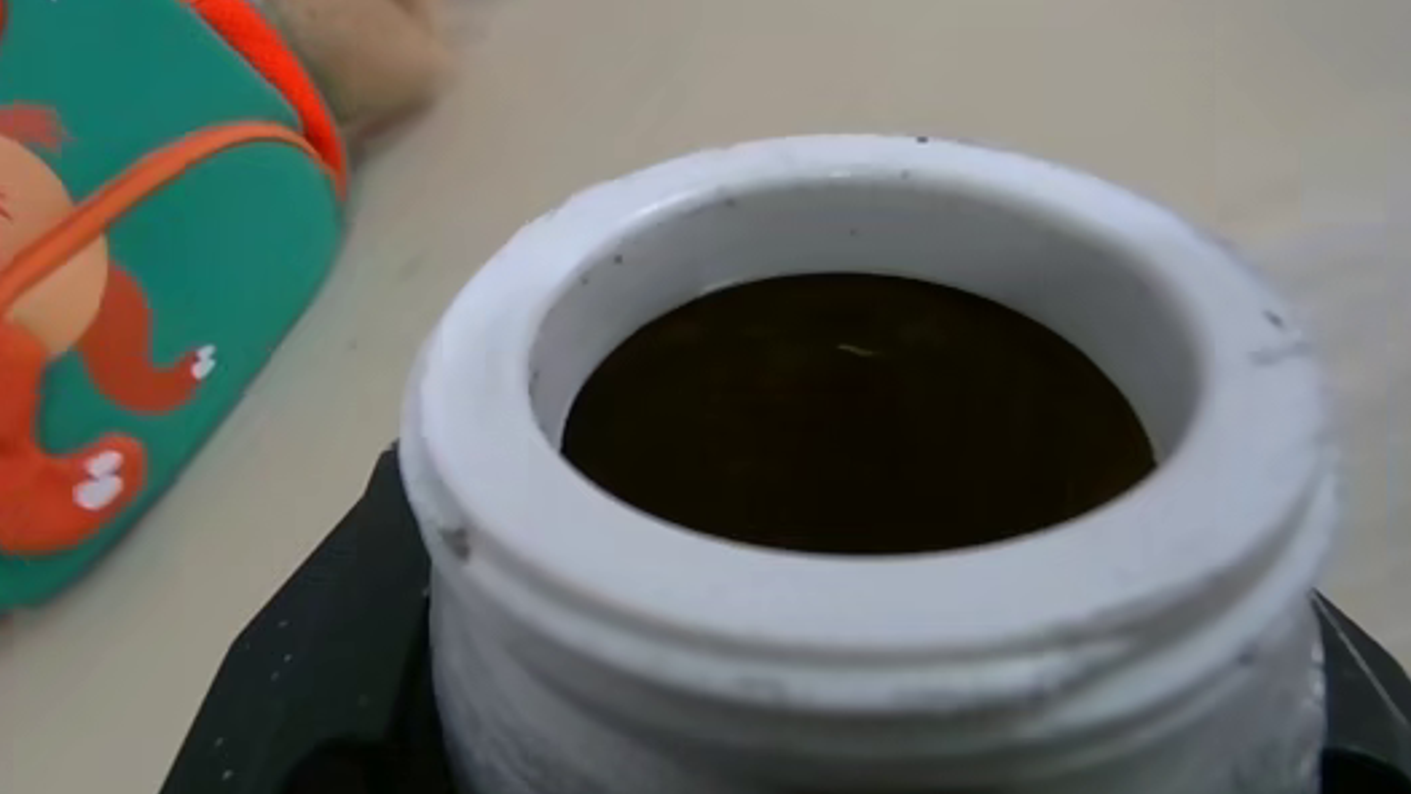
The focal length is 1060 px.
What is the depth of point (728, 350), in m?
0.072
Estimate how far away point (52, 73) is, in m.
0.362
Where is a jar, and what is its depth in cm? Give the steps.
Pixel: (642, 773)
Endpoints: (435, 565), (1318, 565)
Size in the image = 1318 - 435 = 883 px
Real size ≈ 4.9 cm
Distance from the camera = focal length * real size / size in the image = 1060 * 4.9 / 883 = 5.9 cm
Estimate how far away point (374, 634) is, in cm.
6.3
